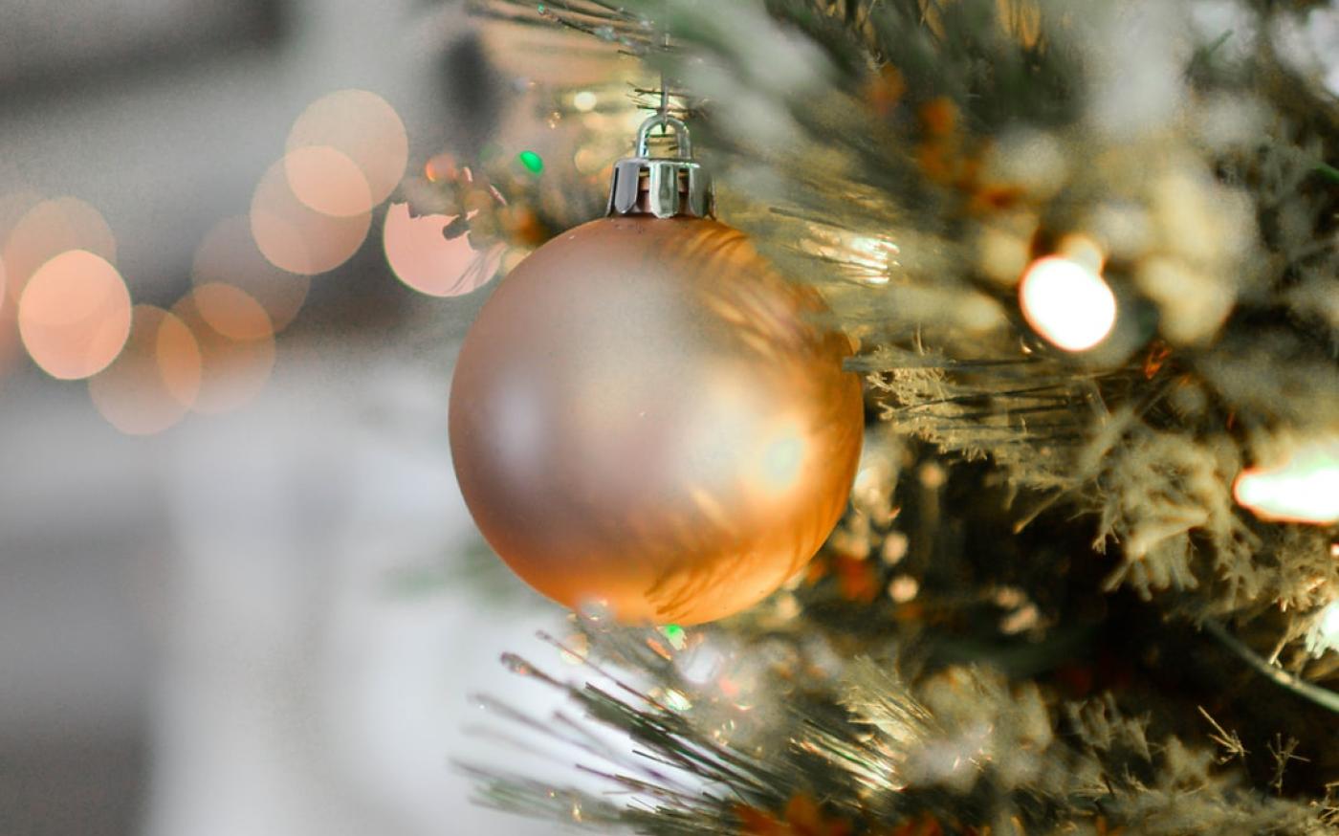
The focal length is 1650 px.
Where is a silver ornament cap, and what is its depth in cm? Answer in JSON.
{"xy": [662, 178], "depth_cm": 24.8}
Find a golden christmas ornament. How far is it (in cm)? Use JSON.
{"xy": [655, 408], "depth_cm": 22.7}
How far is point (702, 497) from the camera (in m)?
0.23
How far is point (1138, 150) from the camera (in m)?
0.20
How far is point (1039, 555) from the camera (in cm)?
28.4
